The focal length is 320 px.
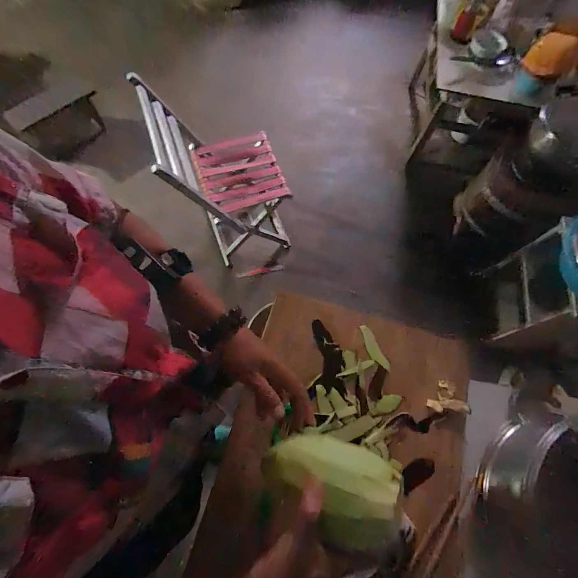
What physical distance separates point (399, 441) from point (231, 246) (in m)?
1.224

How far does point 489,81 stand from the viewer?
1.364 meters

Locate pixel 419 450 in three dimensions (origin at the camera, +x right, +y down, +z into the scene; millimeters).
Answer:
(202, 250, 498)

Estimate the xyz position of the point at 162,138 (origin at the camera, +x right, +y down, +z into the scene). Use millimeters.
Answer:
(-421, -501, 1074)

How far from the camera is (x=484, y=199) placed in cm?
148.6

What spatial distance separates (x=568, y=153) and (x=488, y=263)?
485 millimetres

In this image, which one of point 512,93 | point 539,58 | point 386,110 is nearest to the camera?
point 539,58

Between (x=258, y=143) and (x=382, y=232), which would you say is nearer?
(x=258, y=143)

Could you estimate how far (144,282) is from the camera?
1.045 ft

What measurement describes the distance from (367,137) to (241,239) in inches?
43.46

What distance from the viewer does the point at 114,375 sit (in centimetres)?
24.3

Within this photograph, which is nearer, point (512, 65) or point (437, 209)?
point (512, 65)

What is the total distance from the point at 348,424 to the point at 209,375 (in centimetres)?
25.0

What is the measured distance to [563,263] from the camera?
112.6 cm

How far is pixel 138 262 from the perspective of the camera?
352 mm

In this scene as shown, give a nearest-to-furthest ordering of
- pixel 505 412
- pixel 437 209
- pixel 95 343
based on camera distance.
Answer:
1. pixel 95 343
2. pixel 505 412
3. pixel 437 209

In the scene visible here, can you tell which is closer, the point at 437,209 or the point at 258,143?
the point at 258,143

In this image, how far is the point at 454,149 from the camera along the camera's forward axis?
165.7 centimetres

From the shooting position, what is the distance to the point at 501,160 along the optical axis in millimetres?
1414

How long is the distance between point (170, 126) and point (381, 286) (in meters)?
1.139

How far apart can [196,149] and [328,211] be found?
78.5 cm

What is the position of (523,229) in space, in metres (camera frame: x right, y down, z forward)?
(1.006, -0.255, 1.385)

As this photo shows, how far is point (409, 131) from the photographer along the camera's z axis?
1802 mm
